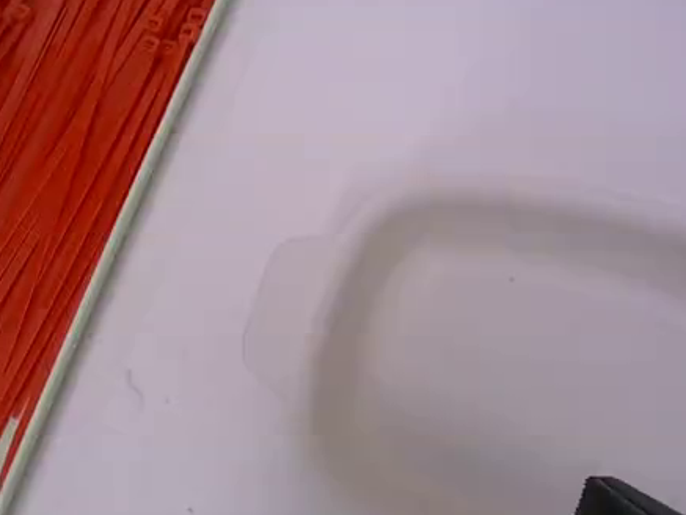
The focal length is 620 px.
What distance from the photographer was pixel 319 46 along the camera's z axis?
314mm

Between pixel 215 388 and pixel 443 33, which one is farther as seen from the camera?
pixel 443 33

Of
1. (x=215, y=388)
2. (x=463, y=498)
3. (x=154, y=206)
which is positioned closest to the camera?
(x=463, y=498)

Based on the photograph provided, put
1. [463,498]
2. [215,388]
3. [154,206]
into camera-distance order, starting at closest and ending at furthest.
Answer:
[463,498] < [215,388] < [154,206]

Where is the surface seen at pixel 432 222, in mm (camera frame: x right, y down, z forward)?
(39, -15, 281)

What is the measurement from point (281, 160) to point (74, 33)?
13.2cm

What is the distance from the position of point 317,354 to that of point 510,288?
8.7cm

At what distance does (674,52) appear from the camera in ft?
0.976

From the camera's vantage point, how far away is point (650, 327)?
0.260 metres

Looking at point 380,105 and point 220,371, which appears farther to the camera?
point 380,105

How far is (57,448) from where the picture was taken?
0.865 feet

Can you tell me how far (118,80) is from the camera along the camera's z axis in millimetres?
305

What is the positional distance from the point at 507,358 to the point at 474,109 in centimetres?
11.7

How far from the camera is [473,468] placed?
24.9cm

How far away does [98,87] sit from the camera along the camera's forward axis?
304mm

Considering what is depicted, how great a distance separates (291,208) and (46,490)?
6.69 inches

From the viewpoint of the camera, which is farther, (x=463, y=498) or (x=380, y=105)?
(x=380, y=105)

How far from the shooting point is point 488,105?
297mm

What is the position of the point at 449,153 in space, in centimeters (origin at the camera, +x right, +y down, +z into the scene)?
(4.8, -4.7, 29.1)

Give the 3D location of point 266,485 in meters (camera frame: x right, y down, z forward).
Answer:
(-0.032, 0.096, 0.253)

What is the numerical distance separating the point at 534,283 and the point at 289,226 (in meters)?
0.110

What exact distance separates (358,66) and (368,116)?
0.028 m

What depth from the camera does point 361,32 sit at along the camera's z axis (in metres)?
0.314
